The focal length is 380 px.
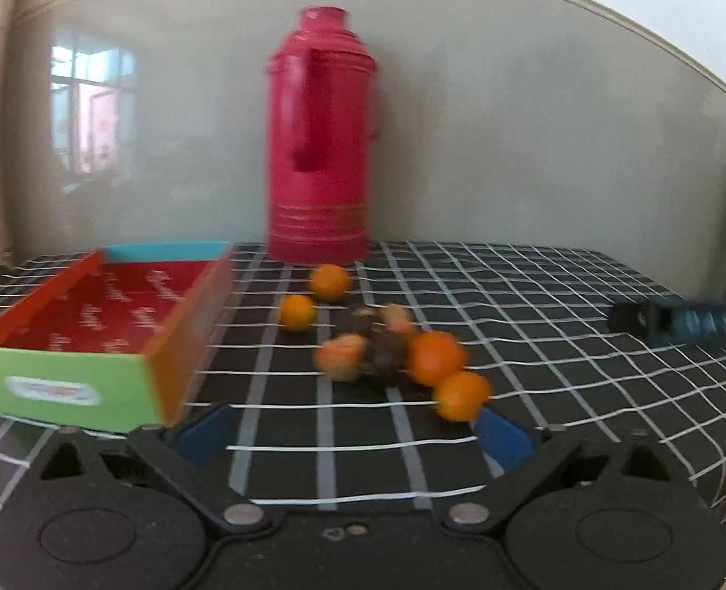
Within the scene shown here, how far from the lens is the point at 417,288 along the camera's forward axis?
0.437m

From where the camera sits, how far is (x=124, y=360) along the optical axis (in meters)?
0.167

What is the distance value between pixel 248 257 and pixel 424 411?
1.226ft

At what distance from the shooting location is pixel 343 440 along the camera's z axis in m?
0.208

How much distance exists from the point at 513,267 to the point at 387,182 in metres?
0.243

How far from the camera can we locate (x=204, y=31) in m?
0.486

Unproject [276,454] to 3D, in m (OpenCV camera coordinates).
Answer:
(-0.048, 0.088, 0.195)

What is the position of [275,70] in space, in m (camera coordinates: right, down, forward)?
(-0.111, -0.292, 0.425)

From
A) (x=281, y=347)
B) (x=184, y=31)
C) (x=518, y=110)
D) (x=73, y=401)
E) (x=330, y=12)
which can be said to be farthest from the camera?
(x=518, y=110)

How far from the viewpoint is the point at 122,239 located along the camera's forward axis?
58.7 cm

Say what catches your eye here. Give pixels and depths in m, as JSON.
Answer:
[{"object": "checked tablecloth", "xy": [547, 326], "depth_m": 0.358}, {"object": "tall red thermos", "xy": [324, 141], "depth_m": 0.439}, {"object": "open colourful box", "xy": [106, 326], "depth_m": 0.310}]

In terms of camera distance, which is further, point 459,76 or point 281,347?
point 459,76

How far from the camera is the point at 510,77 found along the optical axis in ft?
1.855

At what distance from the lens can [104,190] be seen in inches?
21.76

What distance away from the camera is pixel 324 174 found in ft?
1.508

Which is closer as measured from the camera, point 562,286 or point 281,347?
point 281,347

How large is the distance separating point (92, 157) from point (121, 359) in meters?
0.585

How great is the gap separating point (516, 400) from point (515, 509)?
20.4 cm
